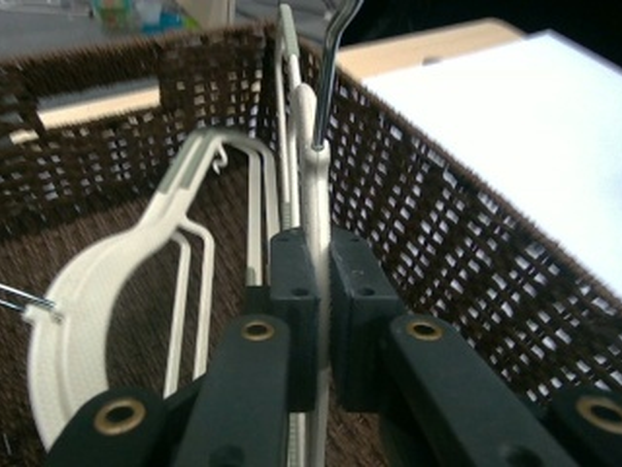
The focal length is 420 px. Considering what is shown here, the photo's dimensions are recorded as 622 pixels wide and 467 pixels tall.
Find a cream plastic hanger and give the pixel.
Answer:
(315, 195)

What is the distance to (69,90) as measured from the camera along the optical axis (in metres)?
0.248

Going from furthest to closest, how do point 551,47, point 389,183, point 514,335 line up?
point 551,47 → point 389,183 → point 514,335

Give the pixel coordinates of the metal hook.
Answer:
(327, 80)

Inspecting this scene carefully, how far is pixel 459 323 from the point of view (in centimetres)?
25.6

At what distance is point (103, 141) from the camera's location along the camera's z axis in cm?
28.5

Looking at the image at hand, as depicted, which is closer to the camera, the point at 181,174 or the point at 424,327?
the point at 424,327

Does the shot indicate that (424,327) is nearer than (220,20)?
Yes

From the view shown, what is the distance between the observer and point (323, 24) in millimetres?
1950

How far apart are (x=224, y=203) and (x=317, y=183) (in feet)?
0.779

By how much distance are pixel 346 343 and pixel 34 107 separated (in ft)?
0.838

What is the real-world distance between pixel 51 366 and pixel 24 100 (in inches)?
6.54

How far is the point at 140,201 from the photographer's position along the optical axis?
0.322m

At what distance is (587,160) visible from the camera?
1.619ft

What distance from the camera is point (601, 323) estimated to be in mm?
190

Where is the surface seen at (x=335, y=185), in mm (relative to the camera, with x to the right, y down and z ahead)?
(17, -35, 311)

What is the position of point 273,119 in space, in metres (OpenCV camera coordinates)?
(-0.032, -0.096, 0.354)

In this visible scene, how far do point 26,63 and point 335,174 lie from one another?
203mm

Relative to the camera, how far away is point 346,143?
0.290m
